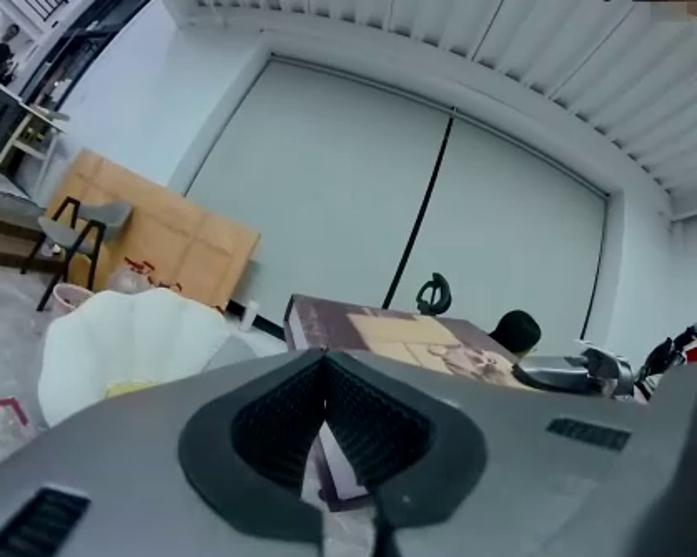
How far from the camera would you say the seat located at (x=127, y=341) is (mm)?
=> 748 mm
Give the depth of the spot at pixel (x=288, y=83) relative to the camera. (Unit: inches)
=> 66.7 in
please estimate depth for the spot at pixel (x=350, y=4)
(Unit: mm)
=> 1261 mm
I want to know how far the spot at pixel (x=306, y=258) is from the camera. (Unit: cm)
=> 167.8 cm
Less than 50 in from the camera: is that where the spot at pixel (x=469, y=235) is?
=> No
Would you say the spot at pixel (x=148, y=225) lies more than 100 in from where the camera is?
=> No
